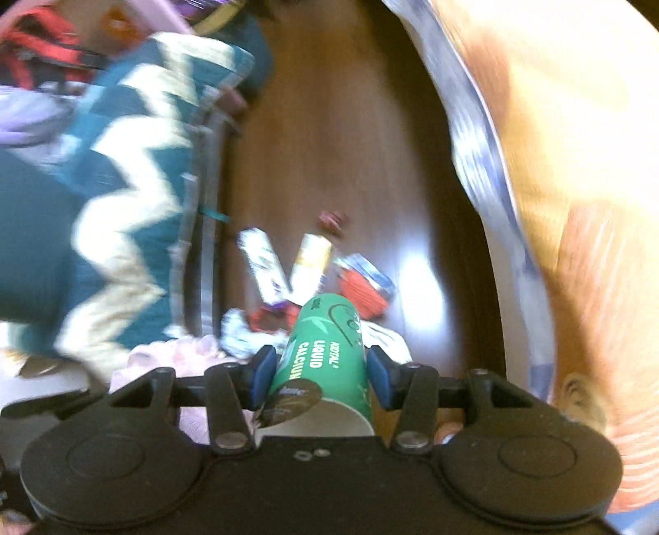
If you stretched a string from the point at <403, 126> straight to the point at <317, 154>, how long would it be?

214 millimetres.

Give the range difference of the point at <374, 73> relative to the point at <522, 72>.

500 millimetres.

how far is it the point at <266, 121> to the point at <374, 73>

326 millimetres.

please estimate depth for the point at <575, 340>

175 millimetres.

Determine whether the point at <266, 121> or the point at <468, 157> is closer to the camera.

The point at <468, 157>.

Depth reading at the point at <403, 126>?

633 millimetres.

